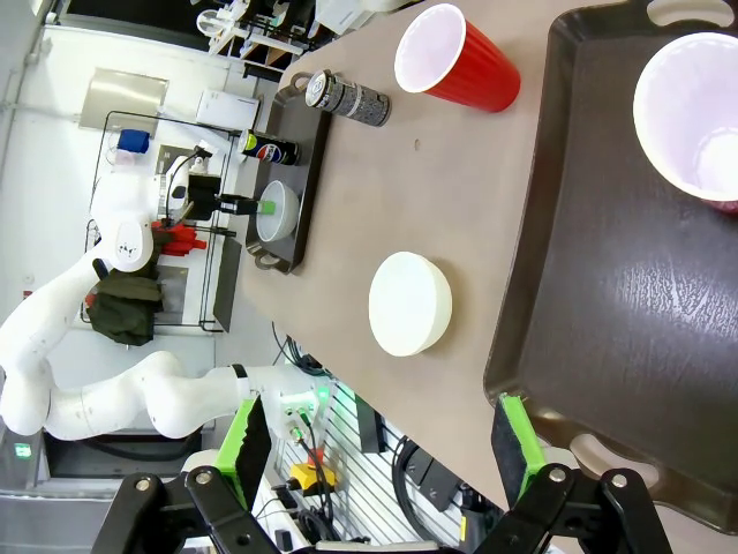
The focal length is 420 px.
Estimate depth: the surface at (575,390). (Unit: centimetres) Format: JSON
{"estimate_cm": 31.9}
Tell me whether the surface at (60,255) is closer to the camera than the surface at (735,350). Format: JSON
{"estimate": false}
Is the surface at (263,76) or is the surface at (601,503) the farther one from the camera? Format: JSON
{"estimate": "surface at (263,76)"}
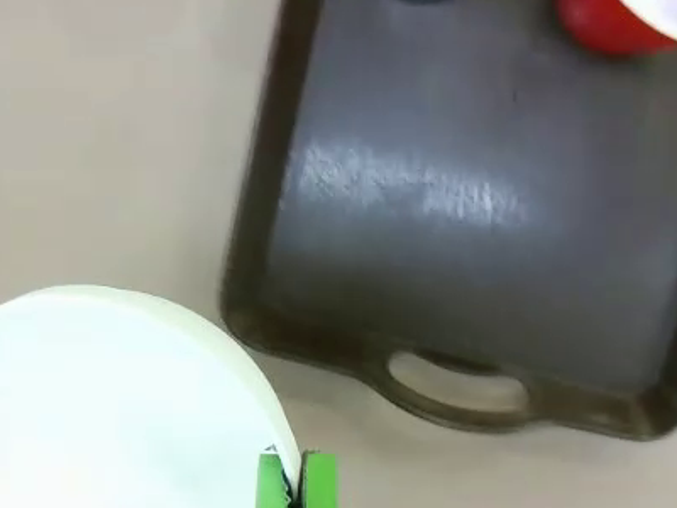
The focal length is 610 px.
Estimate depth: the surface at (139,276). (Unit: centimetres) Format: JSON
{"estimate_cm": 36.2}
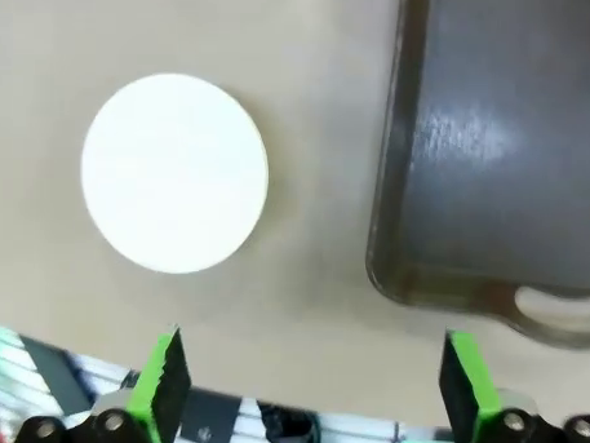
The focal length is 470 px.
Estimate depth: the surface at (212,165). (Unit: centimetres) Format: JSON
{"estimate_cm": 26.0}
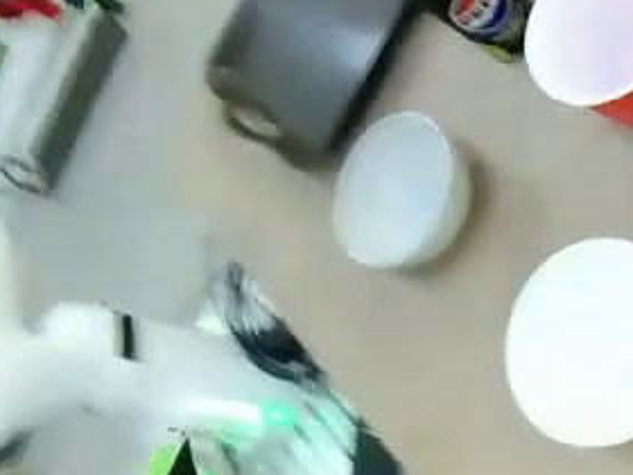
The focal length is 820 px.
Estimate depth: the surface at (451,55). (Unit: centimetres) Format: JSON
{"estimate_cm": 63.3}
